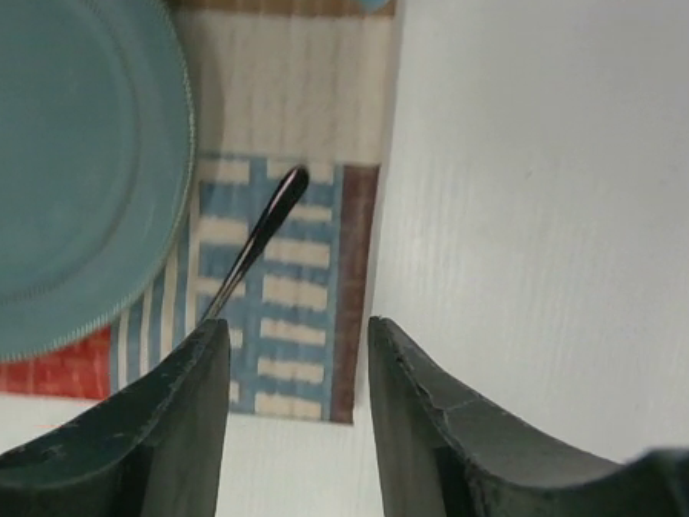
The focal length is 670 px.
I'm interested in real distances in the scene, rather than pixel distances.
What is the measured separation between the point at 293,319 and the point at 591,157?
15.6 centimetres

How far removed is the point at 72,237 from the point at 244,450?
0.453 feet

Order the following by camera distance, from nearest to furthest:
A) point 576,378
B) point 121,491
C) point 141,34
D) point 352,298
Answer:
point 121,491, point 141,34, point 352,298, point 576,378

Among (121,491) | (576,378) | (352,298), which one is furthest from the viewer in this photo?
(576,378)

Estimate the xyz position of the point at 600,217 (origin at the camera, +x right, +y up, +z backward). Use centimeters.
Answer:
(11.9, 1.9, -31.6)

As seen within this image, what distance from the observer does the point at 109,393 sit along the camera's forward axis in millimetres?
319

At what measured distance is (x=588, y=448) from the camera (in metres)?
0.344

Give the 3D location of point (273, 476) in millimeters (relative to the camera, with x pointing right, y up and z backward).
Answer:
(-37, -114, -345)

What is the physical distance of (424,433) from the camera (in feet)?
0.280

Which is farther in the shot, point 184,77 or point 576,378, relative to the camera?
point 576,378

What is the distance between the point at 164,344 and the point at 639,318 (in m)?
0.228

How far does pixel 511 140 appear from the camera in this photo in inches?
12.07

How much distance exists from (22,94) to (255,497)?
230mm

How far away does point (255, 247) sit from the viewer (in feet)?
1.011

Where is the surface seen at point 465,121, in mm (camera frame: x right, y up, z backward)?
(54, 62, -304)

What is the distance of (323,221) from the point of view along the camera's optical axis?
0.302m

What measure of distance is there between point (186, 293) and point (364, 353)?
8.9 cm

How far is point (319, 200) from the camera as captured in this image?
0.987 feet

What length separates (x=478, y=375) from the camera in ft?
1.093

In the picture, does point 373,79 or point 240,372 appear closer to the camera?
point 373,79

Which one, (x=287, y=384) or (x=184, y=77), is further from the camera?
(x=287, y=384)

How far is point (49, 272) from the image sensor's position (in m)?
0.301

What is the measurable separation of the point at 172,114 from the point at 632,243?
219 mm
